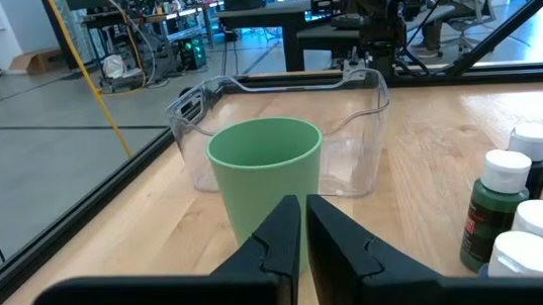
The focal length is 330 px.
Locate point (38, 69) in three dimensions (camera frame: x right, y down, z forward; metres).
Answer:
(-4.017, -1.440, 5.542)

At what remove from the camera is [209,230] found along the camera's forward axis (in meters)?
0.35

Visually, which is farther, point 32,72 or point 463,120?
point 32,72

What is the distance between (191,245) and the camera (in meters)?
0.33

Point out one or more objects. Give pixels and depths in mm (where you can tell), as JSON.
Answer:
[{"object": "tray", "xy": [348, 115]}, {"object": "cup", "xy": [265, 182], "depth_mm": 213}]

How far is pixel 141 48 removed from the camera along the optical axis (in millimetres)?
4648

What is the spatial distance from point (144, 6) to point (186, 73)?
1053 mm

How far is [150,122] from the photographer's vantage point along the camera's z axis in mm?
3140

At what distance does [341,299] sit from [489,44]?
747 mm

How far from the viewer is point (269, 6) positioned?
129.3 centimetres

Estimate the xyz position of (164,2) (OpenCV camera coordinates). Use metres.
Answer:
(-1.600, -2.238, 4.813)

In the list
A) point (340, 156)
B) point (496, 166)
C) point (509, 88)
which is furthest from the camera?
point (509, 88)

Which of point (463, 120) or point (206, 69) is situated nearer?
point (463, 120)

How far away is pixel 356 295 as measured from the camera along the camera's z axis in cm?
6.1

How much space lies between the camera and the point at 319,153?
0.24 metres

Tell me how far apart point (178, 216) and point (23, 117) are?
4.24 meters

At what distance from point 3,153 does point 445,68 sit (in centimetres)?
343.9

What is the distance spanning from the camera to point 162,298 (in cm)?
3.6
